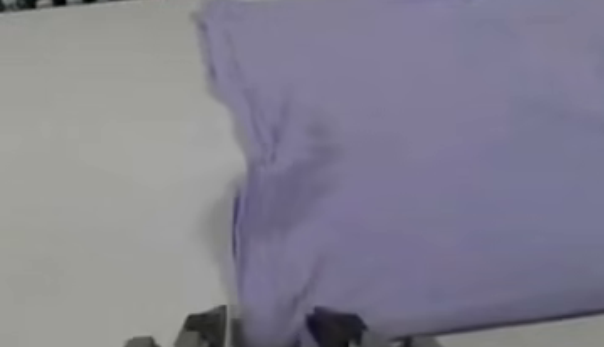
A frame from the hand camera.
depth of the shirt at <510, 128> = 38.2 cm
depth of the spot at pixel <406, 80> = 44.0 cm
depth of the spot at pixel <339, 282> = 26.6 cm
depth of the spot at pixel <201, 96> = 42.7 cm
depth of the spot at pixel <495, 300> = 26.3 cm
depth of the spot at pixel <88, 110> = 41.1 cm
